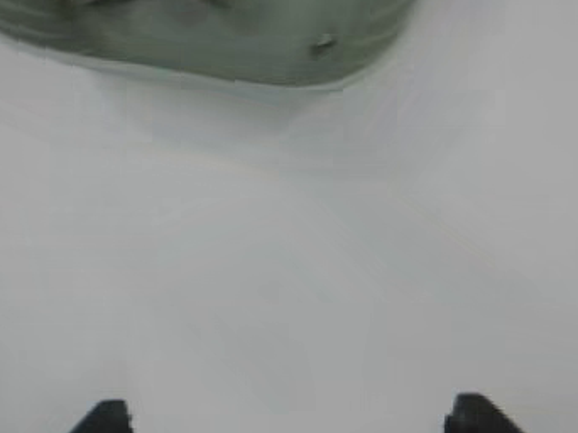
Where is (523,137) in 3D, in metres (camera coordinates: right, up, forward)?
(0.095, 0.032, 0.339)

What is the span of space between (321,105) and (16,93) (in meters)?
0.124

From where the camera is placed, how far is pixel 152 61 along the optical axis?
337mm

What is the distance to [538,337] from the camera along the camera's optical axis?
1.112ft

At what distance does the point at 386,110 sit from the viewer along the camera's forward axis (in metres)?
0.340

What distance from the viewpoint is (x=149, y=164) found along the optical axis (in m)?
0.341

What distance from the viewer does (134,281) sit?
34.0cm

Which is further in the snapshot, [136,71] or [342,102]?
[342,102]

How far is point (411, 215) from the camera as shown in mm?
340

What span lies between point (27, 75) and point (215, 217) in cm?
9.5

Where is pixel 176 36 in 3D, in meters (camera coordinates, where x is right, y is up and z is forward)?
(-0.045, 0.072, 0.338)

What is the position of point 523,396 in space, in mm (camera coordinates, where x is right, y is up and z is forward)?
(96, -74, 339)

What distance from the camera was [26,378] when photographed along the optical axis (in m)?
0.341

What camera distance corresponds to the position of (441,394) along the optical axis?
33.9 cm

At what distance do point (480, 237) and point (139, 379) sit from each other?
152 mm

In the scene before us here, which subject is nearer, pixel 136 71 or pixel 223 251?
pixel 136 71

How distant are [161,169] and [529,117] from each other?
15.2 cm

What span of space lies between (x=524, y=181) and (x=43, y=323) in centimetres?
20.6

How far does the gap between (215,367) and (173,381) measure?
18mm

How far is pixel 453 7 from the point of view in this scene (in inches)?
13.37
